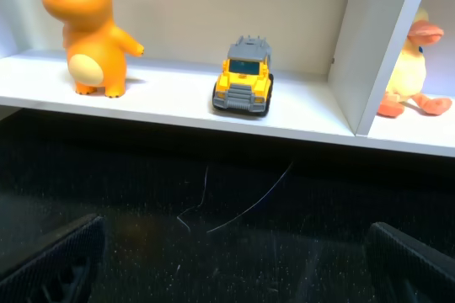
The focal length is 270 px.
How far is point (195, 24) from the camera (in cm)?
42.9
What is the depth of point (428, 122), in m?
0.316
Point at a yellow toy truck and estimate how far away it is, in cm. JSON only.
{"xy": [244, 84], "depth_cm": 28.0}
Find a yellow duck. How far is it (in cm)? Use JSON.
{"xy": [405, 84], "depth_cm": 32.6}
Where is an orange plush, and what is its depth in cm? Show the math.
Position in the image: (98, 43)
Opposite edges: (66, 53), (125, 32)
Apparent size = √((125 - 66)² + (53 - 32)²) = 63 px
Actual size ≈ 7.0 cm
Distance from the camera = focal length × actual size / apparent size = 270 × 7.0 / 63 = 30.0 cm
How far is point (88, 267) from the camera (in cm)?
8.9
